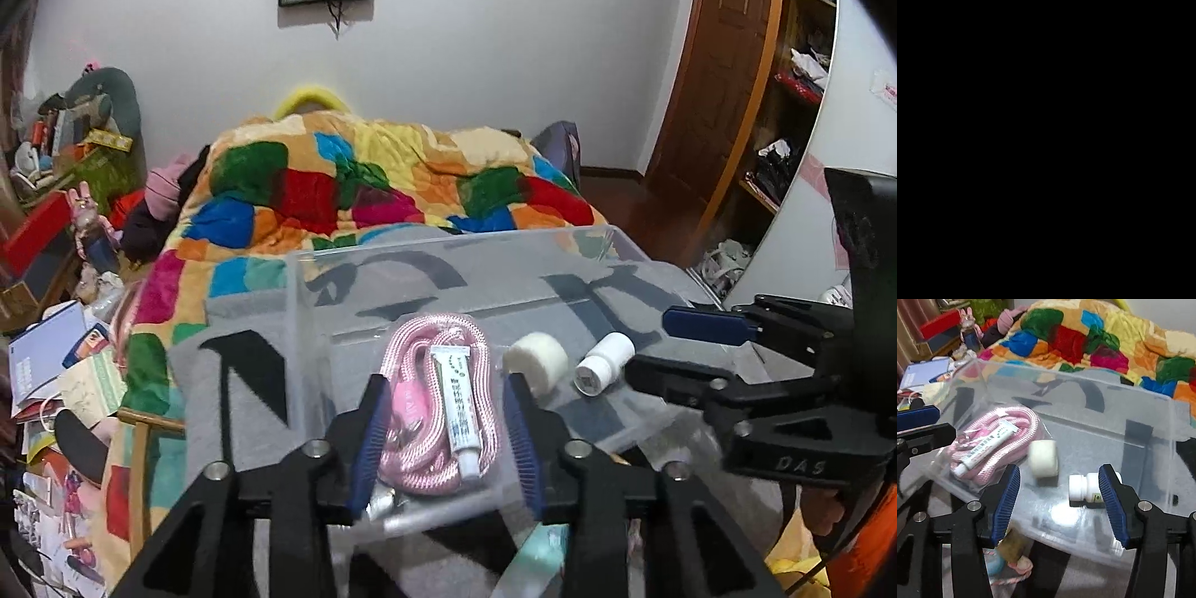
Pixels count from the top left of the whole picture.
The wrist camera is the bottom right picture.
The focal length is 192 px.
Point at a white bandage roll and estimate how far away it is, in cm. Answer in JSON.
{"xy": [1043, 458], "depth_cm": 17.5}
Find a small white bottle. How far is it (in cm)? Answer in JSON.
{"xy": [1081, 489], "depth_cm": 16.3}
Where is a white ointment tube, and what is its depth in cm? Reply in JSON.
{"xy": [987, 447], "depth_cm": 18.7}
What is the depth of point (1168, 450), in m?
0.133
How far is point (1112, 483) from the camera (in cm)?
9.6
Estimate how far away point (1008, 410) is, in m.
0.234
